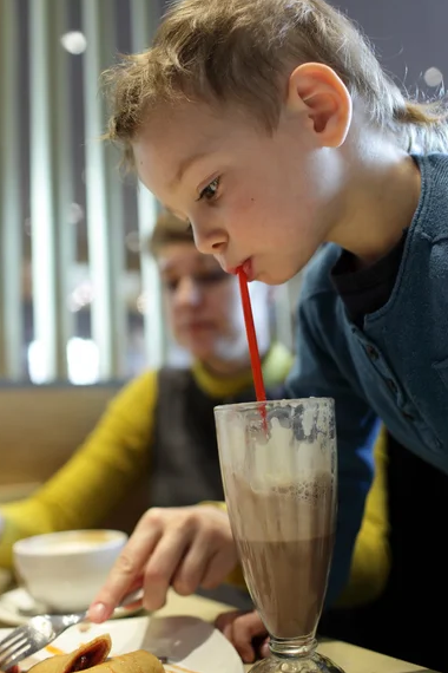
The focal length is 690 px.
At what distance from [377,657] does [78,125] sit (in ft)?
8.01

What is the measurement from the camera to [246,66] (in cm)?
64

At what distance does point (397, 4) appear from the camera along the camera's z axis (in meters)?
1.06

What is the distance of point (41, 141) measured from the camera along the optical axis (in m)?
2.61

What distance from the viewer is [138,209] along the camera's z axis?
2.71 m

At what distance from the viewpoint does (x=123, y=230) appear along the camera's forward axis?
2697mm

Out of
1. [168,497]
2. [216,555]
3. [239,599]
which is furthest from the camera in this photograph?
[168,497]

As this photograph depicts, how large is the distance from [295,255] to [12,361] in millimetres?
1997

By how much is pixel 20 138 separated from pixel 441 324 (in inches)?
91.9

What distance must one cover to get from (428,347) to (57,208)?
2.17 meters

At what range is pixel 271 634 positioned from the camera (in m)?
0.59

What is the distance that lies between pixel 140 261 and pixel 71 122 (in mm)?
597

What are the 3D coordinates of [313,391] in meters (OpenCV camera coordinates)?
(0.11, 0.07, 0.89)

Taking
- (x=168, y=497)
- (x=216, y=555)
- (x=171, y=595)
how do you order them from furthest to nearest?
(x=168, y=497) > (x=171, y=595) > (x=216, y=555)

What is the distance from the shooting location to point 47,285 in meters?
2.55

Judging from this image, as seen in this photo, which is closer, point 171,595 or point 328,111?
point 328,111

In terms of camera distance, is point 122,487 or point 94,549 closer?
point 94,549

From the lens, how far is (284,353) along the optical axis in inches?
67.6

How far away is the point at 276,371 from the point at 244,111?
3.49 ft

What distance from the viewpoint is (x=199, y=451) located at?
1655 mm

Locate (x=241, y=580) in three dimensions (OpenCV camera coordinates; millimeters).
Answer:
(23, 321, 905)

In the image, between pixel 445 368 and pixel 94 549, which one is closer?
pixel 445 368

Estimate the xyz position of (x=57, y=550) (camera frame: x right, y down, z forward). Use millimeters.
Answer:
(-211, 271, 869)
